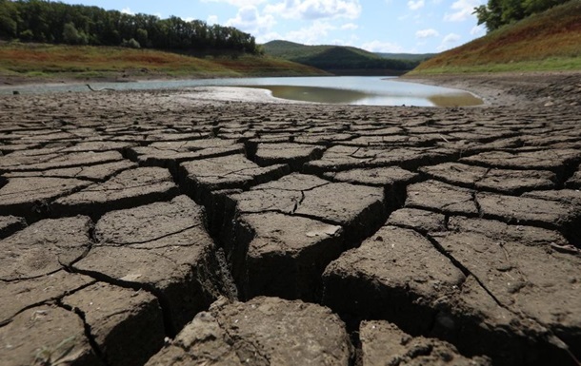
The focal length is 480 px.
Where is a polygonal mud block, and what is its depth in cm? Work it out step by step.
Location: (318, 202)
Edges: (230, 195), (385, 212)
Apparent size = √((385 − 230)² + (212 − 195)²) = 156 px
Real size ≈ 27.0 cm
Distance = focal length × real size ÷ apparent size = 480 × 27.0 ÷ 156 = 83.1 cm
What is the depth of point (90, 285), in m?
0.73
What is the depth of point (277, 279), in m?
0.75
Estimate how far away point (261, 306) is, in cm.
72.4
